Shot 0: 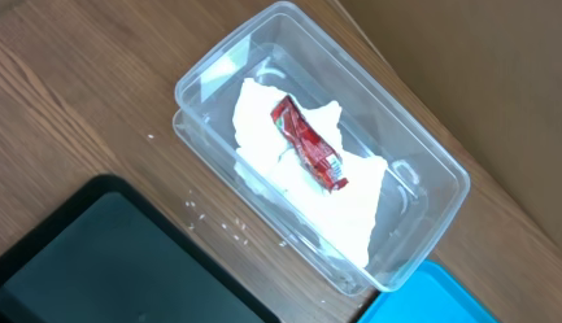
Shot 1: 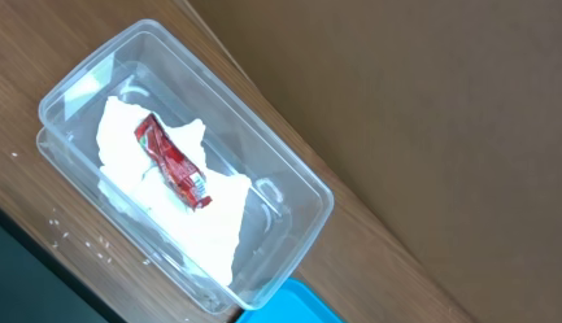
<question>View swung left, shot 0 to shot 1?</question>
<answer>No</answer>
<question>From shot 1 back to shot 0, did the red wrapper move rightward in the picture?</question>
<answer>Yes</answer>
